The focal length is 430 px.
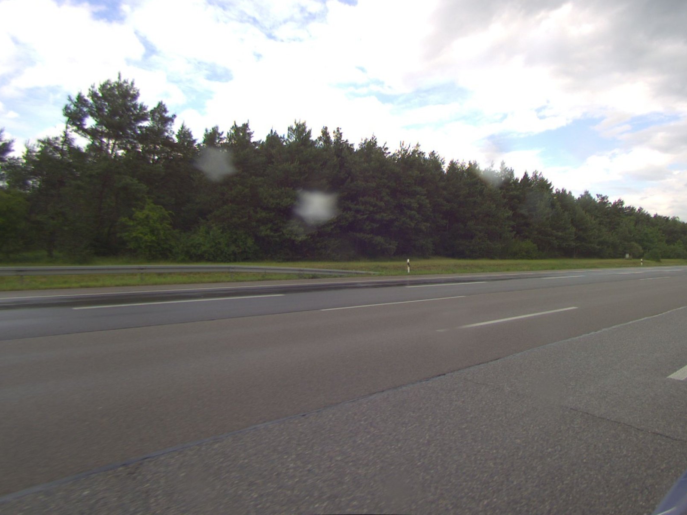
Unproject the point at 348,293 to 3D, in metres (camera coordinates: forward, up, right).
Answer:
(14.76, -1.20, 0.20)

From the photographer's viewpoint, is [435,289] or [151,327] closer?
[151,327]

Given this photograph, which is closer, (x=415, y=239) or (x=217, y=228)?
(x=217, y=228)

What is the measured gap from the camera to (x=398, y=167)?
44.9m

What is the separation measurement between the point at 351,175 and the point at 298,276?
801 inches

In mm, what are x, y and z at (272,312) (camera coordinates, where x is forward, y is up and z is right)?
(9993, -1231, -1625)

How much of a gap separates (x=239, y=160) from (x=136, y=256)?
10.5m

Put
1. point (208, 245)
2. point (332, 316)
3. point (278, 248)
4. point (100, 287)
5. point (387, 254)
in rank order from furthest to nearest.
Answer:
point (387, 254) > point (278, 248) > point (208, 245) > point (100, 287) > point (332, 316)

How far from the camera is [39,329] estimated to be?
7863 millimetres

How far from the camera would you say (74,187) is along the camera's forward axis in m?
28.8

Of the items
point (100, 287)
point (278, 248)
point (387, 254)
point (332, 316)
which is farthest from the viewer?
point (387, 254)

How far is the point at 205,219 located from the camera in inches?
1524

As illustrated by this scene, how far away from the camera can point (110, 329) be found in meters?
7.88

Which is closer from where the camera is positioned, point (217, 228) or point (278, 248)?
point (217, 228)

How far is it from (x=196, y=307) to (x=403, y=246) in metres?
44.7

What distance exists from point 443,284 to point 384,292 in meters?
4.49

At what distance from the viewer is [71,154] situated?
29193 millimetres

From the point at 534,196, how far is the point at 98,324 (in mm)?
70172

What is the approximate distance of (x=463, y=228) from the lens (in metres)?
57.2

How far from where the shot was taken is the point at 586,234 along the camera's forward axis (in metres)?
69.5

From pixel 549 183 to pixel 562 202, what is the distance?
159 inches

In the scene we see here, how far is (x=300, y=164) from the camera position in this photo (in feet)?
123

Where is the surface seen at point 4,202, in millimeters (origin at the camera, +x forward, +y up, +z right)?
(27186, 3250, -20755)
